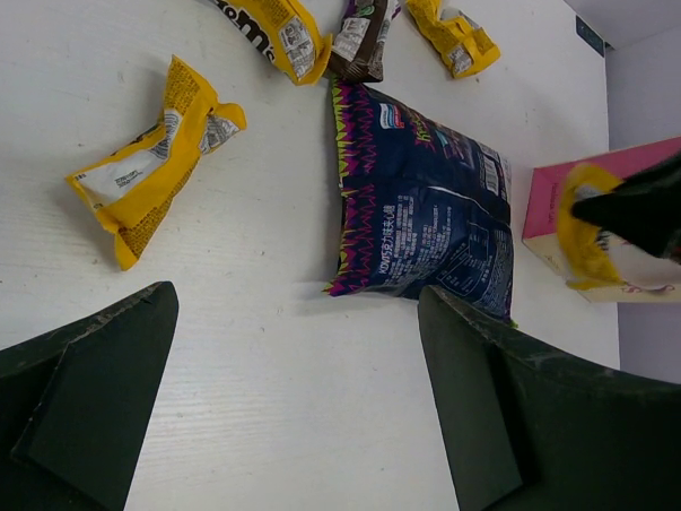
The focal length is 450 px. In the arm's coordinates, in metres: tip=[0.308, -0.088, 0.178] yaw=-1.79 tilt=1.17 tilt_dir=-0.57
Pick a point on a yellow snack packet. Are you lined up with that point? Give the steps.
Yellow snack packet: pixel (463, 44)
Going straight down, the gripper lands at: (143, 302)
Offset right in the picture ≈ 0.303 m
Offset up in the picture ≈ 0.273 m
Picture right, in the arm's axes = (cos(yaw), sin(yaw)) = (cos(-1.79), sin(-1.79)) = (-0.217, -0.976)
Picture up, in the arm's axes = (-sin(yaw), cos(yaw)) = (0.976, -0.217)
Move = offset right × picture right + offset up × picture up = 0.303 × (-0.217, -0.976) + 0.273 × (0.976, -0.217) = (0.201, -0.355) m
New position = tip + move = (0.308, -0.088) + (0.201, -0.355) = (0.509, -0.443) m
Length of the move = √(0.201² + (-0.355)²) = 0.408 m
Lined up (within 0.02 m)? 0.408 ≥ 0.02, so no
